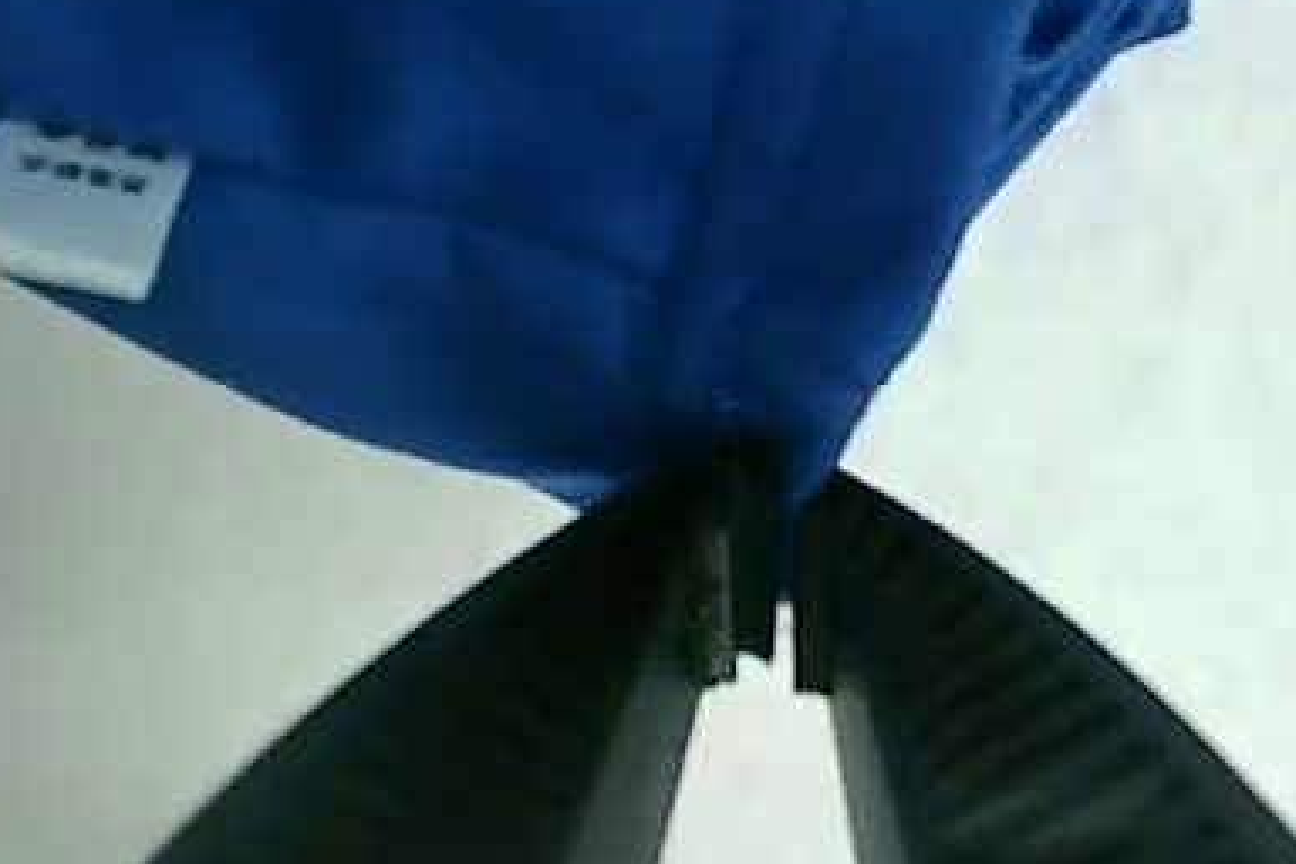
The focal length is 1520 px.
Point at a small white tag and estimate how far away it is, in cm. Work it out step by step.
Location: (59, 207)
Opposite edges: (43, 280), (80, 132)
Size in pixels = sqrt((80 - 43)**2 + (280 - 132)**2) = 153 px
Actual size ~ 1.4 cm
Depth = focal length * actual size / size in pixels = 1520 * 1.4 / 153 = 13.9 cm
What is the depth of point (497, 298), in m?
0.143
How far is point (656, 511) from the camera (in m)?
0.124
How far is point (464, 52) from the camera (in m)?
0.136
